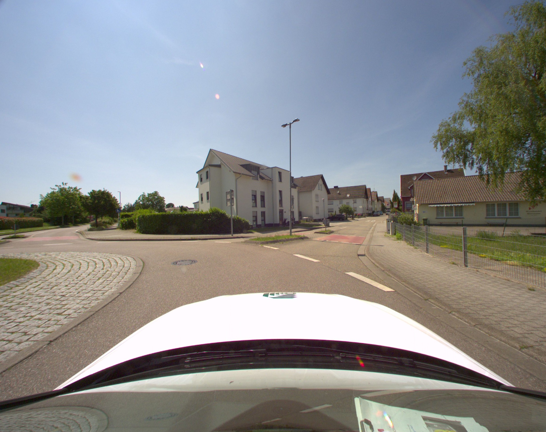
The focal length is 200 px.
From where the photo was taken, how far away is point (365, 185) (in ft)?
242

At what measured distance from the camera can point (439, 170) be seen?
153 ft

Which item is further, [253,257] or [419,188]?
[419,188]

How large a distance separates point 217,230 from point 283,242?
31.7 ft

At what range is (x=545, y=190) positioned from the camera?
11161 mm

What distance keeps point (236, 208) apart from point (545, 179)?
23811 millimetres

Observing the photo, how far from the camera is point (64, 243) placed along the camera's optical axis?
52.4ft

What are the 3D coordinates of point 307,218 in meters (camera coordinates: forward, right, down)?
(42.02, 6.36, 0.75)

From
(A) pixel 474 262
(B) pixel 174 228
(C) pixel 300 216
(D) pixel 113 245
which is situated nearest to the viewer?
(A) pixel 474 262

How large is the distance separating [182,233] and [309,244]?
13234 millimetres

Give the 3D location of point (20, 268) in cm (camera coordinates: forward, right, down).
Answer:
(550, -689, 142)

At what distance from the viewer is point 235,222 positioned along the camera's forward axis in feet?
66.9

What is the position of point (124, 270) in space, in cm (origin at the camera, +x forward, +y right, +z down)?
(569, -423, 152)

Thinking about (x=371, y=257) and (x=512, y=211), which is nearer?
(x=371, y=257)

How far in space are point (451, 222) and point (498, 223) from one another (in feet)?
13.7

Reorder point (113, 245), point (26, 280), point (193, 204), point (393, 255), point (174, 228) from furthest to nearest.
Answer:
point (193, 204)
point (174, 228)
point (113, 245)
point (393, 255)
point (26, 280)

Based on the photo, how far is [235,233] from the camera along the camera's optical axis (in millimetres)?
20048

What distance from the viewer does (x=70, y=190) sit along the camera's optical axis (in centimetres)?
4822

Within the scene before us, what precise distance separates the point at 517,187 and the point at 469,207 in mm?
14558

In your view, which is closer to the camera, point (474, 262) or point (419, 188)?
point (474, 262)

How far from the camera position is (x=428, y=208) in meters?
27.0

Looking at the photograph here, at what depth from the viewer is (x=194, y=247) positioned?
33.0ft

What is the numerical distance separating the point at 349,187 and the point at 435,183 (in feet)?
156
